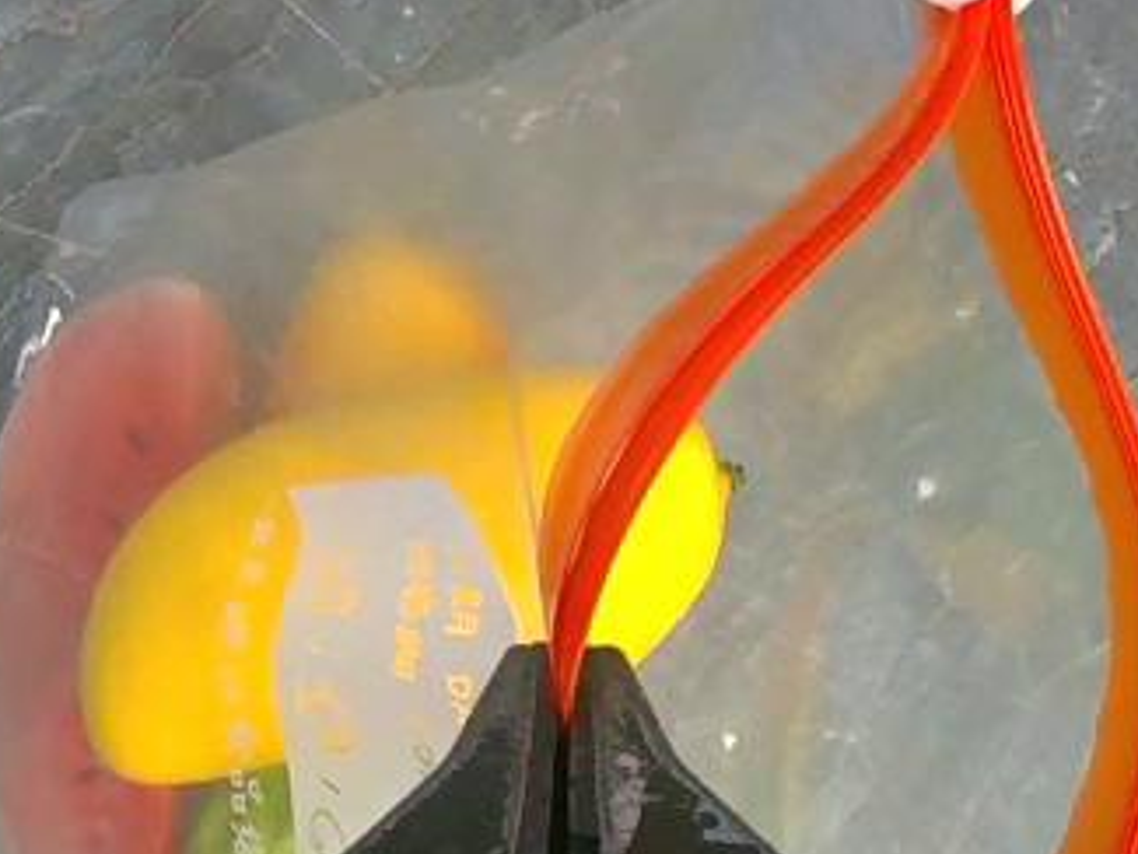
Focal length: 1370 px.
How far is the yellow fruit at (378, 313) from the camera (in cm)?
35.6
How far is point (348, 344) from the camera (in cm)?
34.9
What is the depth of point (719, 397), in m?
0.39
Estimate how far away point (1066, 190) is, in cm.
42.8
